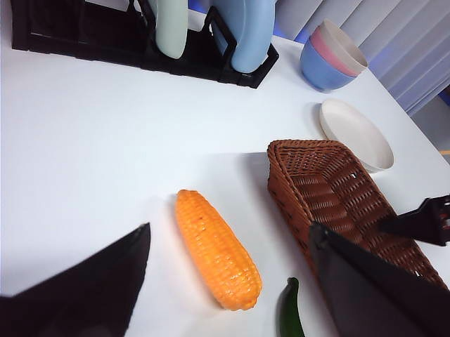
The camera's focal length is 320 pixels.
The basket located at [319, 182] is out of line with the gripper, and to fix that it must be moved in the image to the left.
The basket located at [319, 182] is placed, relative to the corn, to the right in this shot.
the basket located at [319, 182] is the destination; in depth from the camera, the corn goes farther
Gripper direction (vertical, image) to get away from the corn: up.
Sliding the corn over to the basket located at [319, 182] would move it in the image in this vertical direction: up.
